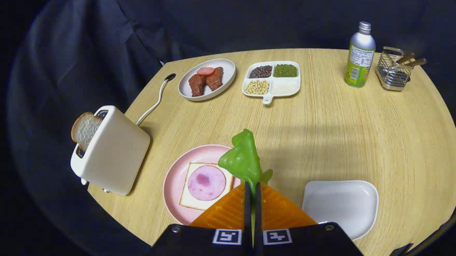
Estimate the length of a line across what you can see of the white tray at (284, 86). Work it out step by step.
Physical size ≈ 16.3 cm
Edges: (243, 83), (300, 81)
Size in pixels = √((300 - 243)² + (83 - 81)²) = 57 px
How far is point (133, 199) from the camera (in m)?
0.311
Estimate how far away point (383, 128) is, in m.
0.301
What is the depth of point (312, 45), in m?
0.618
